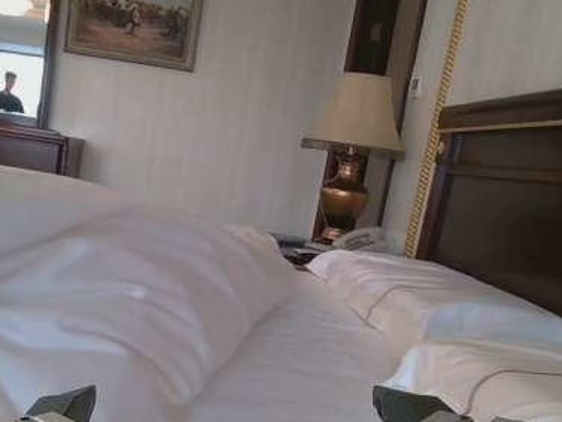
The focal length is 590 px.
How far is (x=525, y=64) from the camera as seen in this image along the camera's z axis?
1.828m

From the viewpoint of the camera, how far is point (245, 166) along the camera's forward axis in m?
3.808

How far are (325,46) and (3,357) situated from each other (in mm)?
3570

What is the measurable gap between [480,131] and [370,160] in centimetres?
101.2

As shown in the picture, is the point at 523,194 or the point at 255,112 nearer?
the point at 523,194

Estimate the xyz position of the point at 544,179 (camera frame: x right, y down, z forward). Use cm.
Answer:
(65.2, -7.4, 155.7)

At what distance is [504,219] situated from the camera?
169.8cm

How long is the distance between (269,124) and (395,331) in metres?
2.678

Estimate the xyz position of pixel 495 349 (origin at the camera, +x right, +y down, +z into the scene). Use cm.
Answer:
(33.3, 21.8, 94.1)

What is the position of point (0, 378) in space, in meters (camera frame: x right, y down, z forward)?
(-0.234, 0.139, 0.454)

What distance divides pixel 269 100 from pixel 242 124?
8.85 inches

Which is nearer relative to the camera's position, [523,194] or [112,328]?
[112,328]

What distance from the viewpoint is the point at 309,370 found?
3.278 ft

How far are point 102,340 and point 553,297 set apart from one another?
1220 millimetres

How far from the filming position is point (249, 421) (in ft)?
2.471

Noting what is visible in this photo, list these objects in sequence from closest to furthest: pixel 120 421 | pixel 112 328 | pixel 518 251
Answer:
1. pixel 120 421
2. pixel 112 328
3. pixel 518 251

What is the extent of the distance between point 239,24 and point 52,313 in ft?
11.223

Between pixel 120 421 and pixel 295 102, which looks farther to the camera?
pixel 295 102

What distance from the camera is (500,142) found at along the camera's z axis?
1.790 m

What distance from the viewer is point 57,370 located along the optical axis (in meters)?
0.486

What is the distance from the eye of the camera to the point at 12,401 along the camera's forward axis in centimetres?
43.6

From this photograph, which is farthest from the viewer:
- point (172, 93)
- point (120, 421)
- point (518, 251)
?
point (172, 93)

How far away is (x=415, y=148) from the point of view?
8.177 ft
